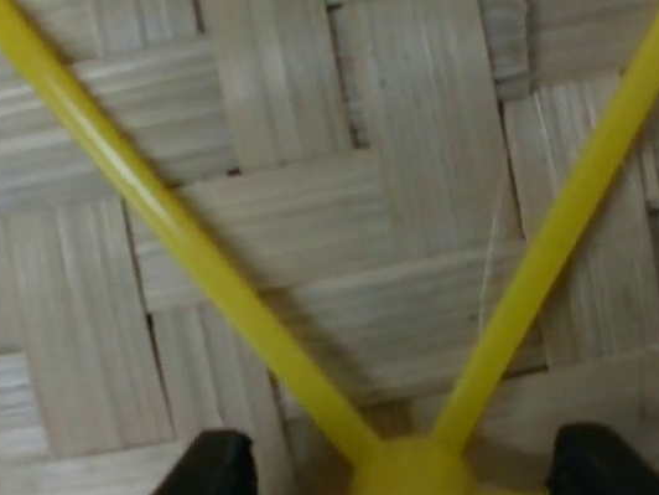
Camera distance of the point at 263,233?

I'd estimate 12.9 centimeters.

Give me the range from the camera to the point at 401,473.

Around 12.0 centimeters.

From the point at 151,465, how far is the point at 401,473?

3.3 centimeters

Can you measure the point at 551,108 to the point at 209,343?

My estimate is 4.8 centimeters.

